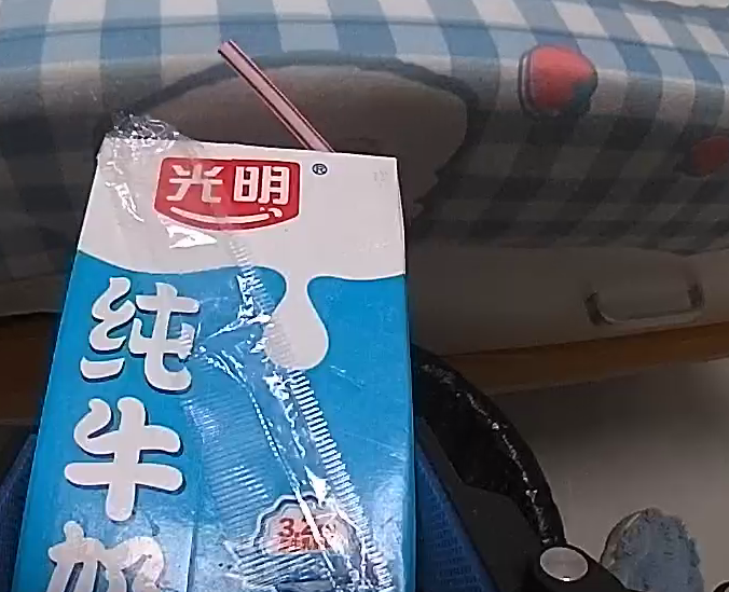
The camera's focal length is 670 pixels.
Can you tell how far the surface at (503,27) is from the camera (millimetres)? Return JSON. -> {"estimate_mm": 177}
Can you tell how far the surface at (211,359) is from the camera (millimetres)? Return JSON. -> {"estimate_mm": 110}
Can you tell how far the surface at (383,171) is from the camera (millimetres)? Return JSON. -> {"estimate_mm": 138}
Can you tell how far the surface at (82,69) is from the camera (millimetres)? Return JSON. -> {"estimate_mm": 143}
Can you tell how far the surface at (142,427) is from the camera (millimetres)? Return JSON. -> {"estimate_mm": 101}
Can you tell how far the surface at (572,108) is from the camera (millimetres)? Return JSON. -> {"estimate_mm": 183}
